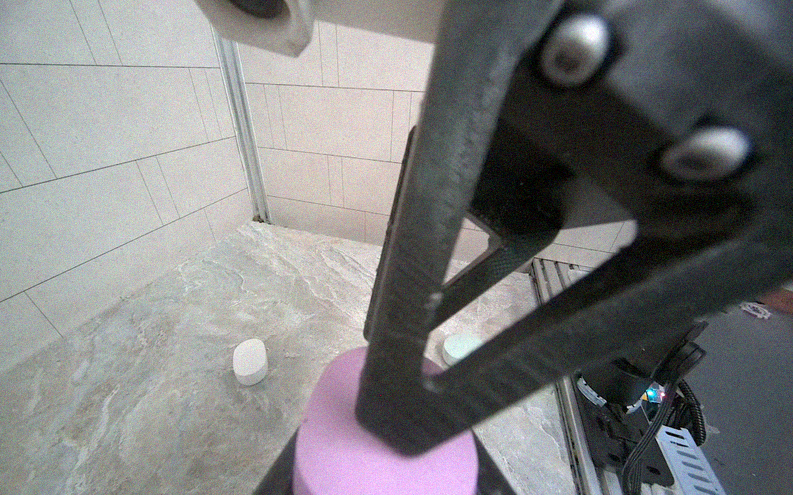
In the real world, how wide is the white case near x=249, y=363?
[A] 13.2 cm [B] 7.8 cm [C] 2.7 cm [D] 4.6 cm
[D] 4.6 cm
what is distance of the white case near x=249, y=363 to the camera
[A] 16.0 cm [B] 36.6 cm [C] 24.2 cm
[B] 36.6 cm
